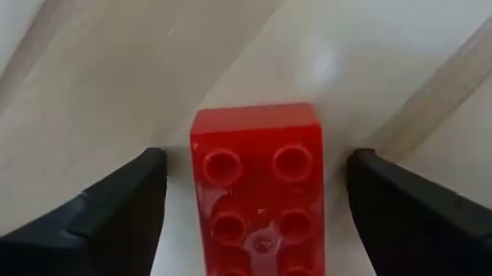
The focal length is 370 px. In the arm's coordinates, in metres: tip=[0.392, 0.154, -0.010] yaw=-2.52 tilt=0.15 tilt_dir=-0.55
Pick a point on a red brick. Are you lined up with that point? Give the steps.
Red brick: at (258, 192)
Where the gripper would land: (258, 163)
Offset right in the picture ≈ -0.001 m
Offset up in the picture ≈ 0.001 m
Picture right, in the arm's axes = (cos(yaw), sin(yaw)) = (cos(-2.52), sin(-2.52)) = (-0.813, -0.582)
Picture up, in the arm's axes = (-sin(yaw), cos(yaw)) = (0.582, -0.813)
Move = offset right × picture right + offset up × picture up = -0.001 × (-0.813, -0.582) + 0.001 × (0.582, -0.813) = (0.001, 0.000) m
Goal = tip + move = (0.392, 0.154) + (0.001, 0.000) = (0.393, 0.154) m
Length of the move = √(0.001² + 0.000²) = 0.001 m
Lined up (within 0.02 m)? 0.001 < 0.02, so yes
